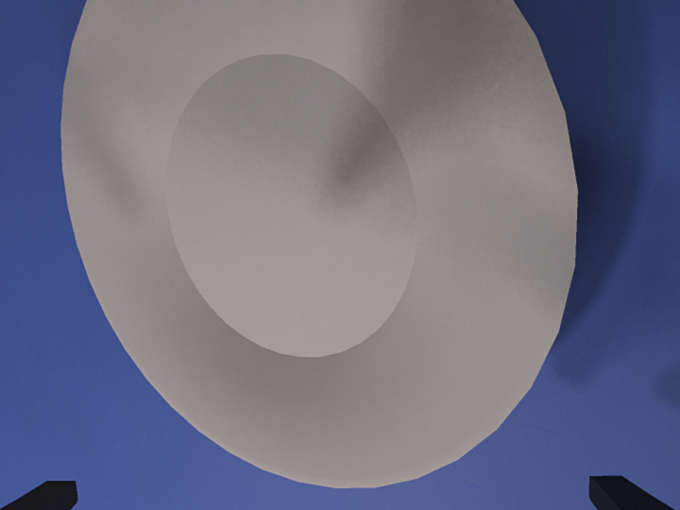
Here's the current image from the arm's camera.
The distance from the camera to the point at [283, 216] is 0.124 meters.
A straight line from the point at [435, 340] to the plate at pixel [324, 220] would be 0.043 meters long.
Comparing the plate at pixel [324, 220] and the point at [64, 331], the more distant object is the point at [64, 331].
